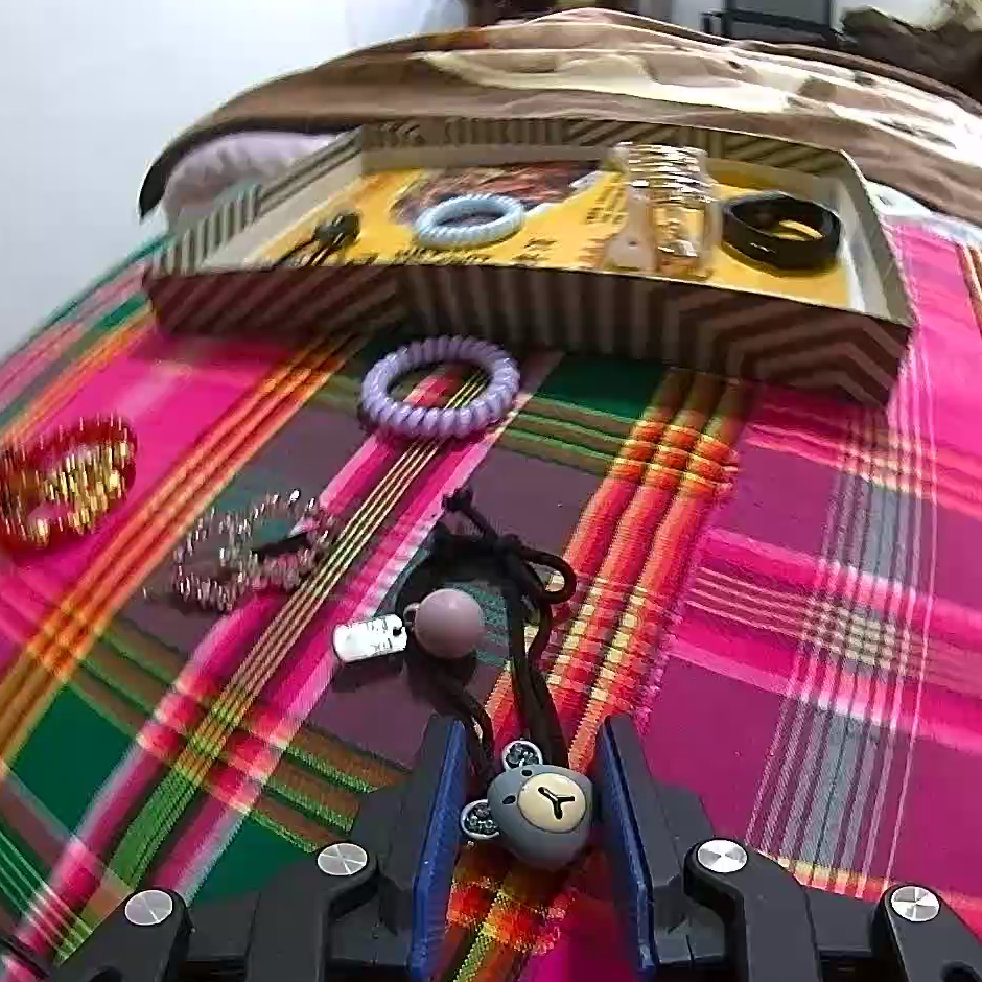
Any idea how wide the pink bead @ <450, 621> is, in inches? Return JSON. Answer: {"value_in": 0.6}
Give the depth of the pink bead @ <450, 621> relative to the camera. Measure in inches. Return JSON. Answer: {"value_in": 5.4}
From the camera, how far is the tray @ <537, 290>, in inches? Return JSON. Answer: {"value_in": 7.7}
